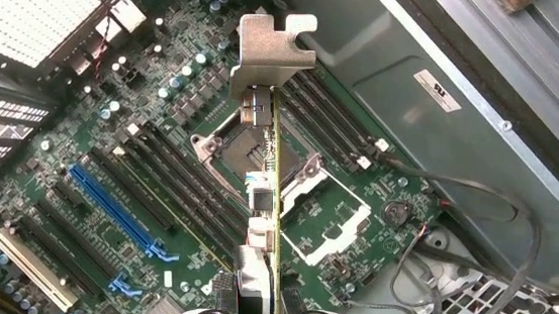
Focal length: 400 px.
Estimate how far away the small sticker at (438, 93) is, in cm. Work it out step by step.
Actual size ≈ 3.0 cm
Edges: (419, 72), (454, 110)
Apparent size = √((454 - 419)² + (110 - 72)²) = 52 px
Depth = focal length × actual size / apparent size = 400 × 3.0 / 52 = 23.1 cm
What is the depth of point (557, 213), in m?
0.213
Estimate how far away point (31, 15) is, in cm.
23.6
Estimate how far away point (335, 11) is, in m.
0.257
